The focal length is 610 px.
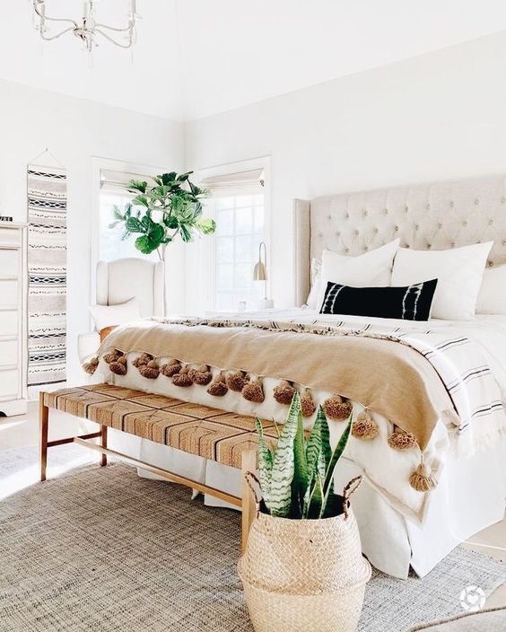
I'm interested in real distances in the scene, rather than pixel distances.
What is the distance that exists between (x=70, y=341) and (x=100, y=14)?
2.67 metres

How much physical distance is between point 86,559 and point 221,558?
0.47 meters

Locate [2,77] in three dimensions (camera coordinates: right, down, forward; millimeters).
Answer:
(-1963, -1865, 4789)

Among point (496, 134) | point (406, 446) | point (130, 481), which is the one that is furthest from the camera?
point (496, 134)

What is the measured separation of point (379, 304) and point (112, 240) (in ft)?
9.96

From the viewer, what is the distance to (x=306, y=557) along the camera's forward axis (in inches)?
60.0

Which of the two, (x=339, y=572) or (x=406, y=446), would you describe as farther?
(x=406, y=446)

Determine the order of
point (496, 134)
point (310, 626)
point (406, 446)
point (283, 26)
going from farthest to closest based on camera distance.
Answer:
point (283, 26), point (496, 134), point (406, 446), point (310, 626)

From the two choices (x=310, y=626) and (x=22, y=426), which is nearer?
(x=310, y=626)

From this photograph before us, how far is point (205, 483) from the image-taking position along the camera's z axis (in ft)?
8.66

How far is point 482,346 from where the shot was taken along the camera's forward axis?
8.64 feet

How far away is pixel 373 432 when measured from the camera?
204 cm

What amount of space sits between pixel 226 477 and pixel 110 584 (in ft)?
2.40

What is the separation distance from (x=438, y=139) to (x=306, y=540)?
133 inches

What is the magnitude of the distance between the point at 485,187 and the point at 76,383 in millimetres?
3605

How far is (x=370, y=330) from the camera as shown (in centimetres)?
264

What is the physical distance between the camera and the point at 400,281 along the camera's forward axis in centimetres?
369

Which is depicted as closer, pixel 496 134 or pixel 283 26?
pixel 496 134

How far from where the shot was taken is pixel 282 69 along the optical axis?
501cm

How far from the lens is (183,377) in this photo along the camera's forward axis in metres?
2.76

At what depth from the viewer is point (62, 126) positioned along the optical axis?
518cm

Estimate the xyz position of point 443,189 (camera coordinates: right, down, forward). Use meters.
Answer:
(1.26, -0.83, 4.04)

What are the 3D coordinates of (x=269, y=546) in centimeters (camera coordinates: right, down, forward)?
(4, 58, 155)
